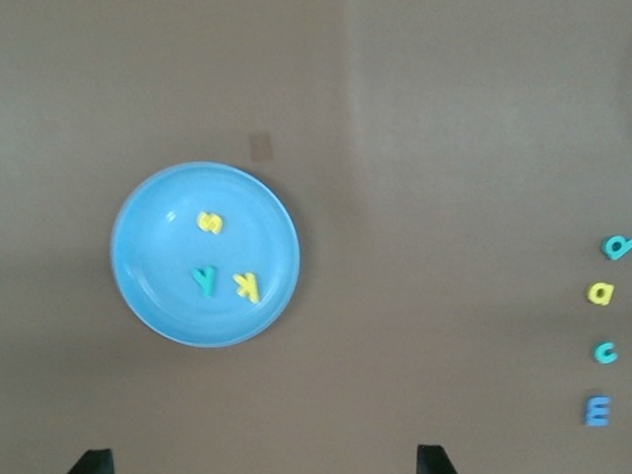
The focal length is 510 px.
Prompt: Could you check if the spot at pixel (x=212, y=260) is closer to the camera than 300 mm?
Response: No.

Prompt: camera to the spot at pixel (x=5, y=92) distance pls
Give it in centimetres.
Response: 53.4 cm.

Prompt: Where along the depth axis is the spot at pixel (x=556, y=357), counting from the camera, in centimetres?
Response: 59.7 cm.

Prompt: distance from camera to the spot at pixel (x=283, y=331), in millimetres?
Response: 577 mm.

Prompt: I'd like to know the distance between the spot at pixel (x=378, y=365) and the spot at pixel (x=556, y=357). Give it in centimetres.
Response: 20.9 cm.

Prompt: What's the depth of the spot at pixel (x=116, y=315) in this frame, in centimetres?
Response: 56.5 cm.

